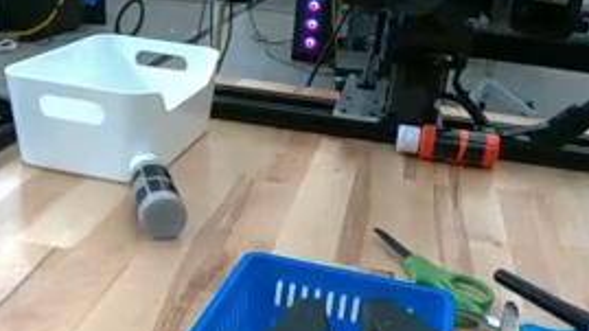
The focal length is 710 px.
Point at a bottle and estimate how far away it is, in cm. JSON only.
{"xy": [463, 147], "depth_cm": 70.8}
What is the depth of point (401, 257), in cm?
52.2
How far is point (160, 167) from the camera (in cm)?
56.4
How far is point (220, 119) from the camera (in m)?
0.780
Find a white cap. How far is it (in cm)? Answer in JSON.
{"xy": [410, 132], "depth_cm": 71.4}
